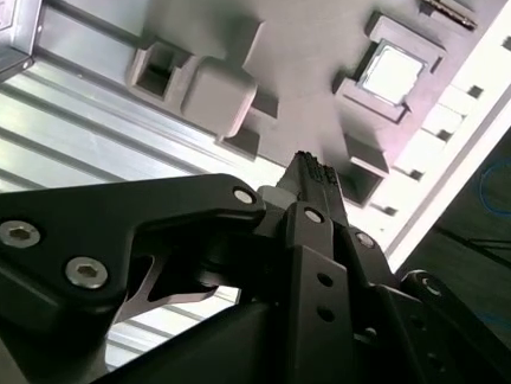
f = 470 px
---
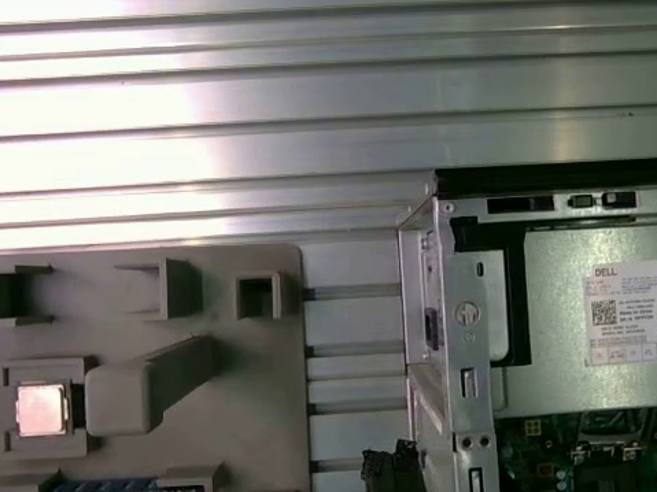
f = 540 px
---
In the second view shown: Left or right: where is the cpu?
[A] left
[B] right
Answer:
[A] left
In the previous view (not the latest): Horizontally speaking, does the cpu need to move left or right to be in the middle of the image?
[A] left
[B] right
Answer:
[A] left
